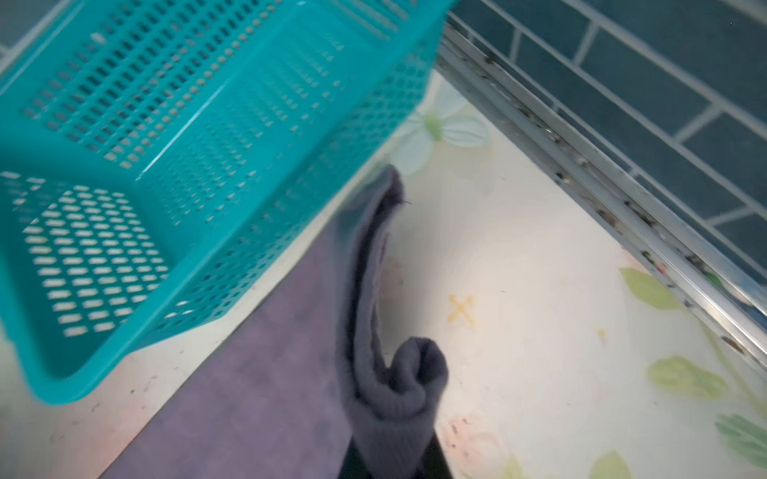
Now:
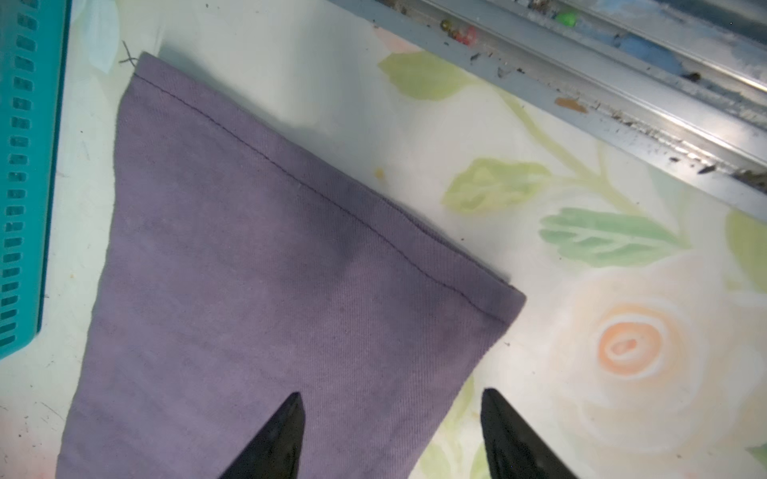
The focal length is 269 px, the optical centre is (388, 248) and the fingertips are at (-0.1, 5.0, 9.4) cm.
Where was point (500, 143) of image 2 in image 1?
[694, 354]
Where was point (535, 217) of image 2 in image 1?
[713, 411]
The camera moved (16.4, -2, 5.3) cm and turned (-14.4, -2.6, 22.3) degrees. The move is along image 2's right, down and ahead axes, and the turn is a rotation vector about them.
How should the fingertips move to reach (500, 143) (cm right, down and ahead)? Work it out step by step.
Match in image 1: (694, 354)
Lens distortion: small
Without the rotation = (694, 354) rotated by (14.4, 2.6, -22.3) degrees = (725, 158)
Disparity in x = 725 - 500 = 225 px
Pixels from centre = 725 - 388 = 337 px
Depth = (focal length * move right - pixels from centre * move ahead) / disparity = (269 * 16.4 - 337 * 5.3) / 225 = (4411.6 - 1786.1) / 225 = 2625.5 / 225 = 11.7 cm
Right of the camera ~ 4.8 cm
Down from the camera ~ -4.3 cm
Offset = (right, down, depth) - fingertips = (4.8, -4.3, 11.7) - (-0.1, 5.0, 9.4) = (4.9, -9.3, 2.3) cm
Would the fingertips close on that exact spot? no
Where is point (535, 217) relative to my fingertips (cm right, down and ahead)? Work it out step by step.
Match in image 1: (713, 411)
Lens distortion: small
Without the rotation = (713, 411) rotated by (14.4, 2.6, -22.3) degrees = (750, 206)
Disparity in x = 750 - 535 = 215 px
Pixels from centre = 750 - 388 = 362 px
Depth = (focal length * move right - pixels from centre * move ahead) / disparity = (269 * 16.4 - 362 * 5.3) / 215 = (4411.6 - 1918.6) / 215 = 2493 / 215 = 11.6 cm
Right of the camera = (x - centre x) * depth / focal length = (535 - 388) * 11.6 / 269 = 6.3 cm
Down from the camera = (y - centre y) * depth / focal length = (217 - 248) * 11.6 / 269 = -1.3 cm
Offset = (right, down, depth) - fingertips = (6.3, -1.3, 11.6) - (-0.1, 5.0, 9.4) = (6.4, -6.3, 2.2) cm
Would the fingertips close on that exact spot? no
